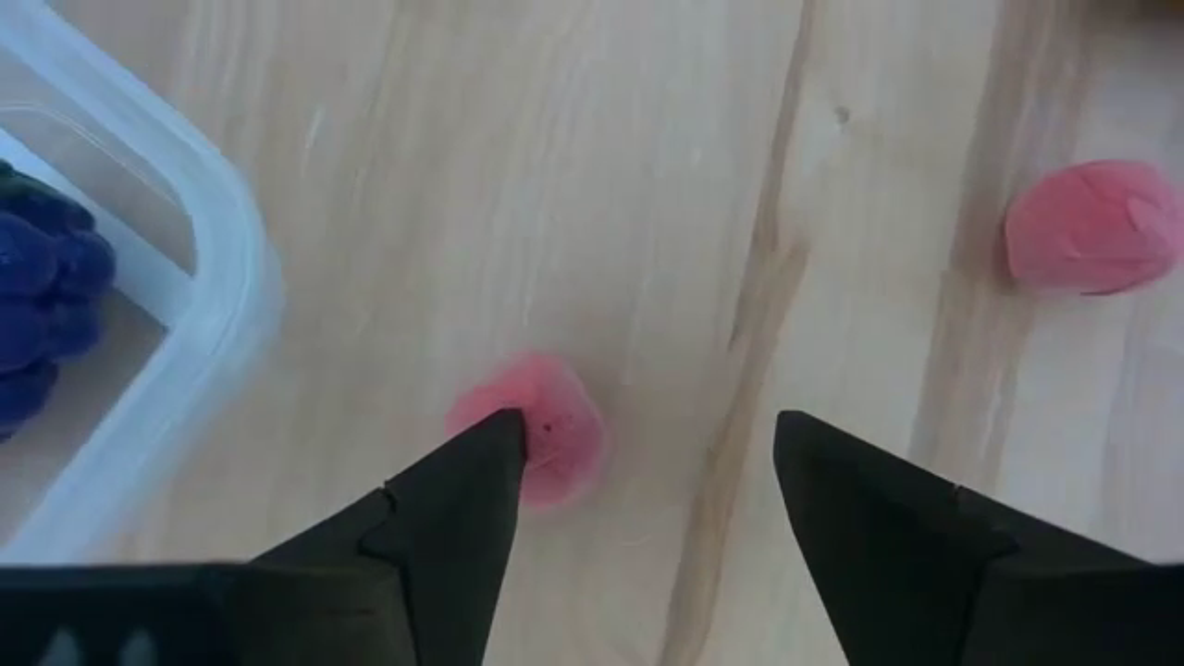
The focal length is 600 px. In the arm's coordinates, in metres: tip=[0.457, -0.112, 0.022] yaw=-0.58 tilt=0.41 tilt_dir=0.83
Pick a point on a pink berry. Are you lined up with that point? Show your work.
Pink berry: at (537, 424)
Where the gripper would land: (633, 428)
Error right in the picture ~ -0.021 m
Error up in the picture ~ 0.002 m
Picture right, in the arm's axes = (cos(yaw), sin(yaw)) = (cos(-0.58), sin(-0.58)) = (0.836, -0.548)
Picture up, in the arm's axes = (-sin(yaw), cos(yaw)) = (0.548, 0.836)
Move = error right * picture right + error up * picture up = -0.021 * (0.836, -0.548) + 0.002 * (0.548, 0.836) = (-0.016, 0.013) m
Target = tip + move = (0.457, -0.112) + (-0.016, 0.013) = (0.441, -0.099) m
Length of the move = sqrt((-0.016)**2 + 0.013**2) = 0.021 m
Lined up (within 0.02 m)? 0.021 >= 0.02, so no
